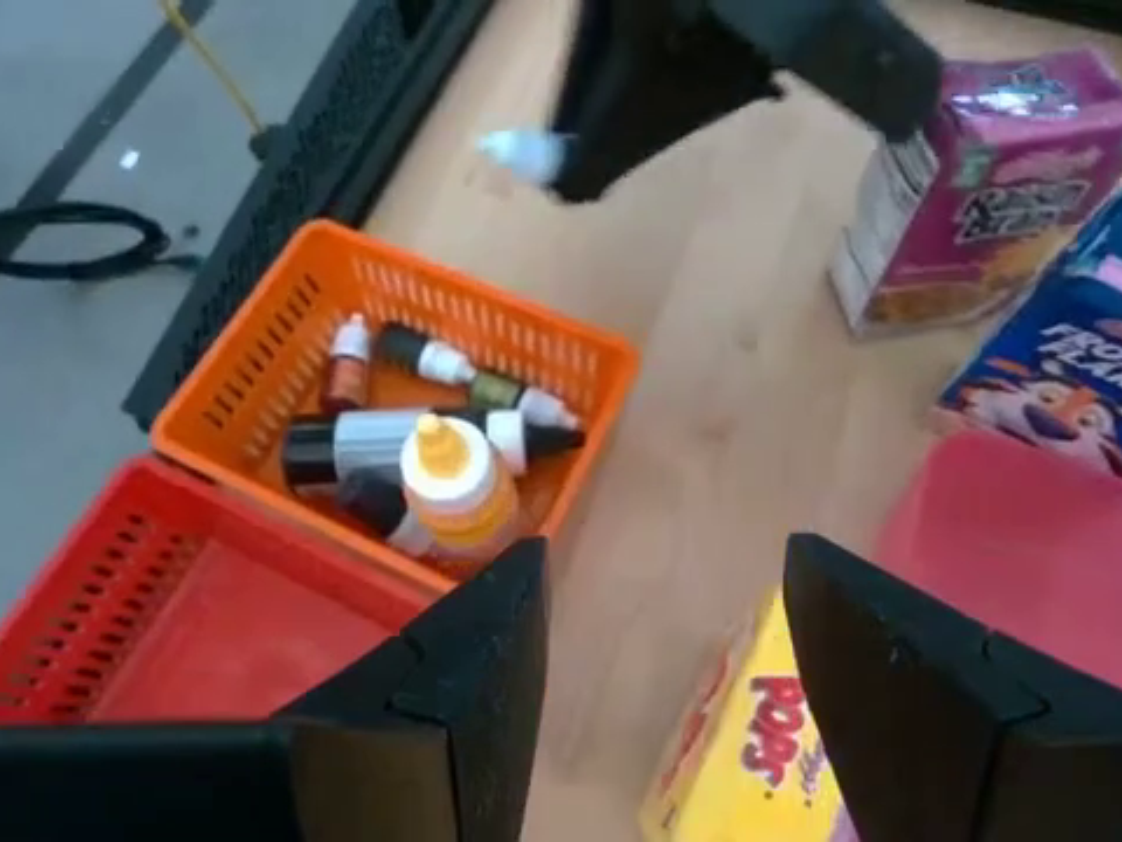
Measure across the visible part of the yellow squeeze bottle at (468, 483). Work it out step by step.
Actual size ≈ 3.0 cm
Edges: (415, 509), (504, 467)
Size in pixels = √((504 − 415)² + (509 − 467)²) = 98 px
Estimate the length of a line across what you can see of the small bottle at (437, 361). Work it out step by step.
Actual size ≈ 4.6 cm
Edges: (380, 337), (472, 376)
Size in pixels = √((472 − 380)² + (376 − 337)²) = 100 px
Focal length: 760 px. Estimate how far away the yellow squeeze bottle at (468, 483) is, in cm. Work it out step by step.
Depth = focal length × actual size / size in pixels = 760 × 3.0 / 98 = 23.3 cm
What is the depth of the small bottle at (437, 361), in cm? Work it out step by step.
Depth = focal length × actual size / size in pixels = 760 × 4.6 / 100 = 35.0 cm
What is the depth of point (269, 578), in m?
0.309
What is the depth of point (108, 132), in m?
1.471
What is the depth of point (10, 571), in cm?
115.1
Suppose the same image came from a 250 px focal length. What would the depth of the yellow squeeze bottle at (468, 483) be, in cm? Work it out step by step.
Depth = focal length × actual size / size in pixels = 250 × 3.0 / 98 = 7.7 cm
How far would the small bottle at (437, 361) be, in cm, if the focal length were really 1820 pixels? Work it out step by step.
Depth = focal length × actual size / size in pixels = 1820 × 4.6 / 100 = 83.7 cm
